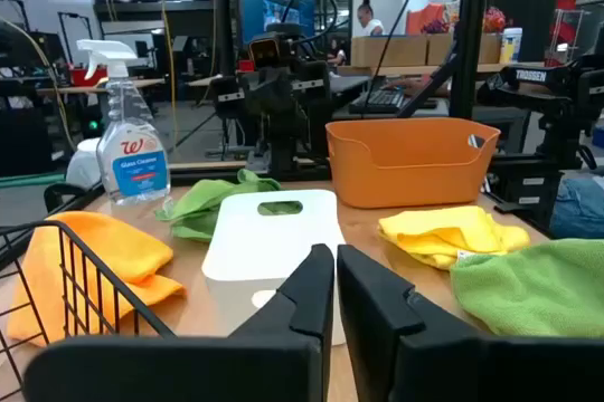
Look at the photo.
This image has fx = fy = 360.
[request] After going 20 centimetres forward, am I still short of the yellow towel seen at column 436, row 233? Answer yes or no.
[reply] Yes
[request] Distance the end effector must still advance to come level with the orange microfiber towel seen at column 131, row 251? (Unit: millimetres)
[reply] 290 millimetres
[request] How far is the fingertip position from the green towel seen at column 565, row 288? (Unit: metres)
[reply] 0.304 metres
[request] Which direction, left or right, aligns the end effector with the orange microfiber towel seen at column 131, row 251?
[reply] Left
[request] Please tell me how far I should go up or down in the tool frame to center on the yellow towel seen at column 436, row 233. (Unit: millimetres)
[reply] 130 millimetres down
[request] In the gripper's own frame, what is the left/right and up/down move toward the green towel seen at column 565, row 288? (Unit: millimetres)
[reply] 219 millimetres to the right, then 120 millimetres down
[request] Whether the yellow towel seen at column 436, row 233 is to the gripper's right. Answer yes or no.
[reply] Yes
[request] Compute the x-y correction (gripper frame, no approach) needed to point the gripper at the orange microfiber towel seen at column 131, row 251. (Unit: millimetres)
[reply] 215 millimetres to the left, then 145 millimetres down
